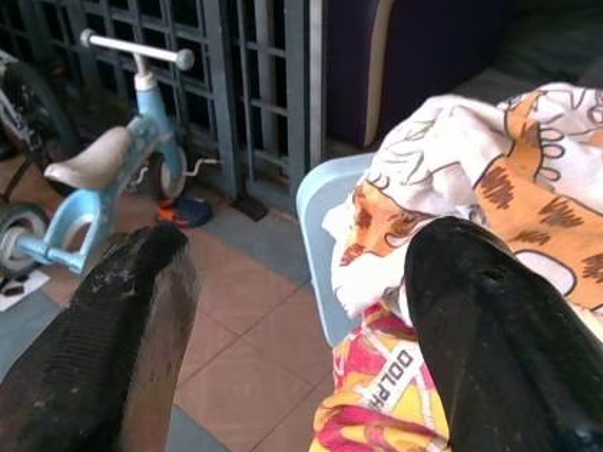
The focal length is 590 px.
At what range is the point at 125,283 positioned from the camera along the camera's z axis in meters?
0.073

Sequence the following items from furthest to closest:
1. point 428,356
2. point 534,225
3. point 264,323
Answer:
point 264,323
point 534,225
point 428,356

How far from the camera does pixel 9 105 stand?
140.2 centimetres

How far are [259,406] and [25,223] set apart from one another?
66.6 centimetres

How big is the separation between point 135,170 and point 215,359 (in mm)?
476

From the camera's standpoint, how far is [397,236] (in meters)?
0.313

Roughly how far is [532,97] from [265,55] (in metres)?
1.006

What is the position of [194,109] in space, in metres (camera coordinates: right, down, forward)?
(-0.273, -0.299, 1.488)

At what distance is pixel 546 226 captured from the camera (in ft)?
0.821

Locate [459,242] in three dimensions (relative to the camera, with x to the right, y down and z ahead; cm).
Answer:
(2.4, 0.2, 9.0)

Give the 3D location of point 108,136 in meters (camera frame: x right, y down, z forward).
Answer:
(-0.419, -0.195, 1.257)

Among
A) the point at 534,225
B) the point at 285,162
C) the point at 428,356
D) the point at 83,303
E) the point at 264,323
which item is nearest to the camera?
the point at 83,303

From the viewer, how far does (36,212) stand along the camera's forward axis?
1275 mm

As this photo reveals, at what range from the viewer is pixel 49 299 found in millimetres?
1236

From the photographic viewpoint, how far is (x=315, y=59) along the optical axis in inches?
52.00

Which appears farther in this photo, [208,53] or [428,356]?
[208,53]

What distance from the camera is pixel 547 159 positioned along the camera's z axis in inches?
10.60

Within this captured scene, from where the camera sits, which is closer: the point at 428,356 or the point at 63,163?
the point at 428,356

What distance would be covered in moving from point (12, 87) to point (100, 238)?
54.8 centimetres

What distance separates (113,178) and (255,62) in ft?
1.332

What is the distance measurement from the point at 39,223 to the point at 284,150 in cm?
58.4

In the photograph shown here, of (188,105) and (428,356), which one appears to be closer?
(428,356)

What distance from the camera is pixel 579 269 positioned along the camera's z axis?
25.0cm
